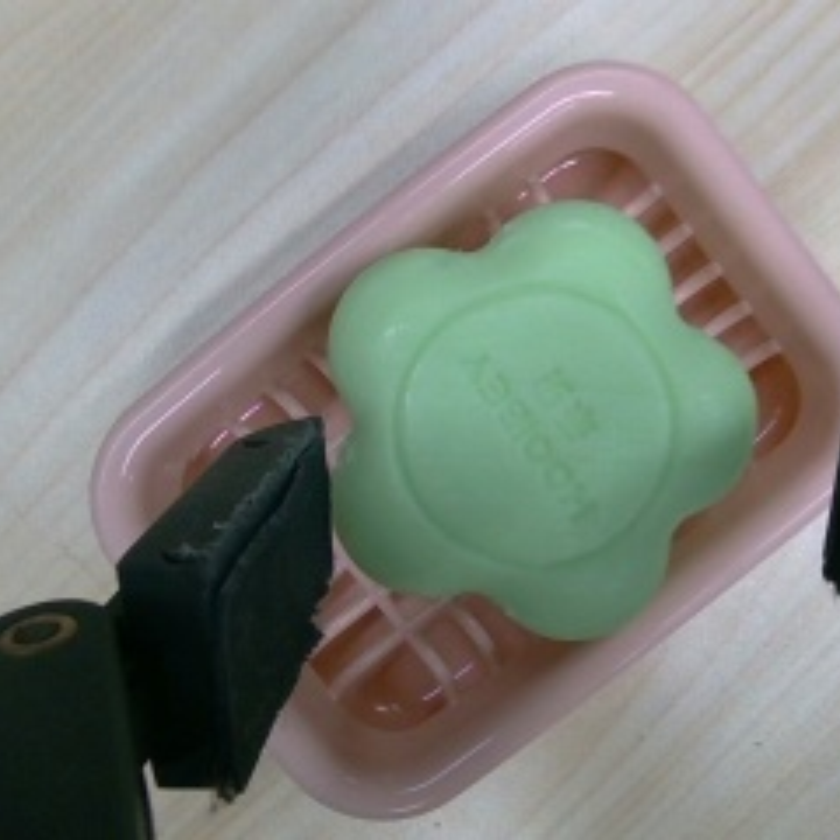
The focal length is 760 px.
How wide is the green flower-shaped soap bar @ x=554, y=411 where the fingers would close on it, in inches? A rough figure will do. 2 in or so.
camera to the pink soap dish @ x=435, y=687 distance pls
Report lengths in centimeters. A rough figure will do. The camera is 14 cm from the pink soap dish @ x=435, y=687.
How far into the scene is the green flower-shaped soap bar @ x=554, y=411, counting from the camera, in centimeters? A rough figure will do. About 10 cm.
